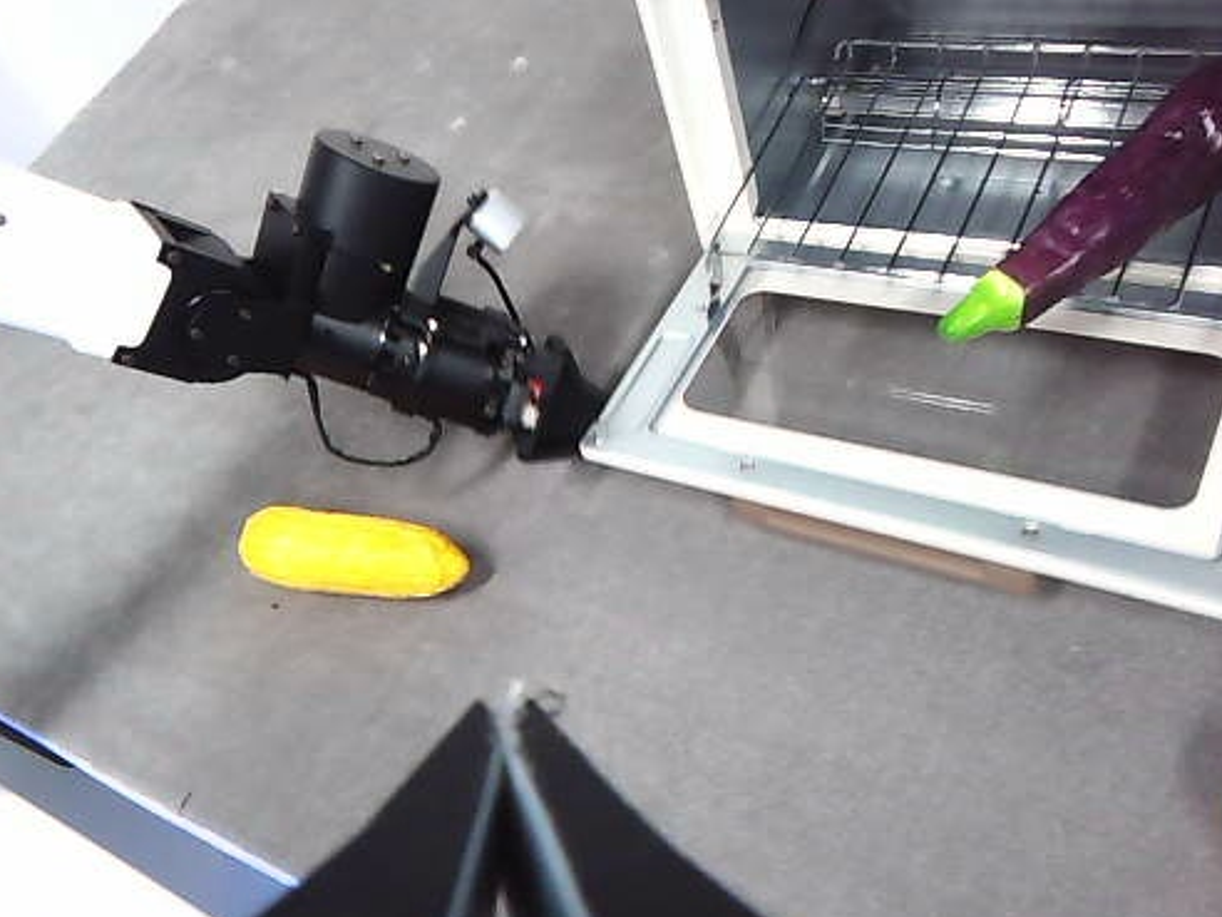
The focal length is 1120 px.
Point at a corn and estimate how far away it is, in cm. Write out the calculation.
Location: (299, 550)
Edge pixels: (349, 592), (357, 516)
Apparent span = √((357 − 349)² + (592 − 516)²) = 76 px
Actual span ≈ 3.9 cm
Depth = focal length × actual span / apparent span = 1120 × 3.9 / 76 = 57.5 cm
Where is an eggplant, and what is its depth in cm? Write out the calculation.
Location: (1215, 123)
Edge pixels: (1086, 178), (1147, 239)
Apparent span = √((1147 − 1086)² + (239 − 178)²) = 86 px
Actual span ≈ 3.6 cm
Depth = focal length × actual span / apparent span = 1120 × 3.6 / 86 = 46.9 cm
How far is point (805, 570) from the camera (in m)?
0.519
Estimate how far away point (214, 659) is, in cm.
60.2
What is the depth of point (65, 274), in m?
0.433
